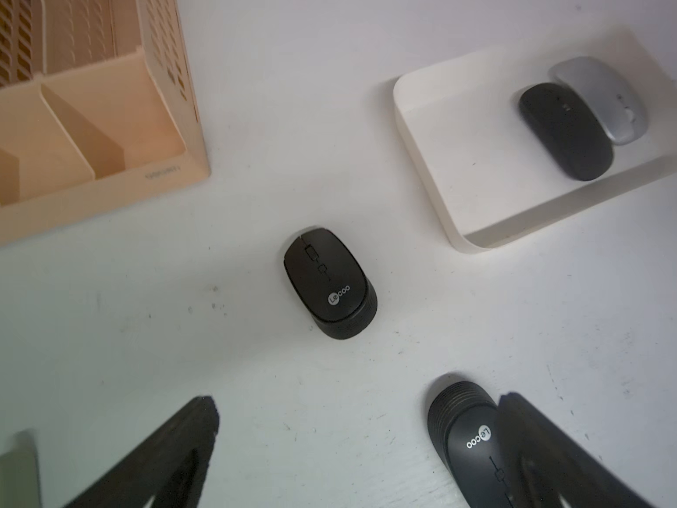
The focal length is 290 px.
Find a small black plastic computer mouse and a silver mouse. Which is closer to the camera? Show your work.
Small black plastic computer mouse: at (464, 410), depth ≈ 22.2 cm
Silver mouse: at (604, 90), depth ≈ 32.2 cm
Compare the depths: 22.2 < 32.2
Closer to the camera: small black plastic computer mouse
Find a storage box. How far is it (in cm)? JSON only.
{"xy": [72, 134], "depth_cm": 24.6}
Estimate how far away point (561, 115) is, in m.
0.305
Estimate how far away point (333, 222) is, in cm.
29.7
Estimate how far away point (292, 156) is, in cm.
32.0
